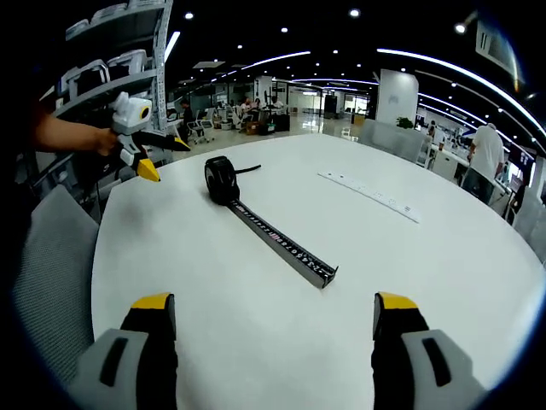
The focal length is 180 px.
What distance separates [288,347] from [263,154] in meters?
0.597

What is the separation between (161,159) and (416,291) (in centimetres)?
125.8

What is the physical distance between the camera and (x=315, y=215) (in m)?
0.323

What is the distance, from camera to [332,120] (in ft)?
17.852

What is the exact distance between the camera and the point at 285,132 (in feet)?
15.465

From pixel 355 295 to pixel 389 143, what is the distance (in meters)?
1.080

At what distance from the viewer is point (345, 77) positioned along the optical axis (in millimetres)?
4830

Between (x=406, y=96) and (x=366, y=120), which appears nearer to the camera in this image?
(x=366, y=120)

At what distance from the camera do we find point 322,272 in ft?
0.659

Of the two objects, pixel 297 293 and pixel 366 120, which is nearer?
pixel 297 293

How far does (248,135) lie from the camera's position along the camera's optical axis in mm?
4624

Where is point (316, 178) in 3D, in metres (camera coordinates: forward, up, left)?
(0.462, 0.089, -0.106)

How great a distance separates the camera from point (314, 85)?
5538 millimetres

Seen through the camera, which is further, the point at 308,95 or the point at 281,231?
the point at 308,95

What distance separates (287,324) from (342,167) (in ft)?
1.629

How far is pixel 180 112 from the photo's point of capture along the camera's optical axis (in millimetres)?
4161

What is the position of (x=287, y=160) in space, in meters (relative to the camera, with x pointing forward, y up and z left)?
(0.577, 0.170, -0.035)
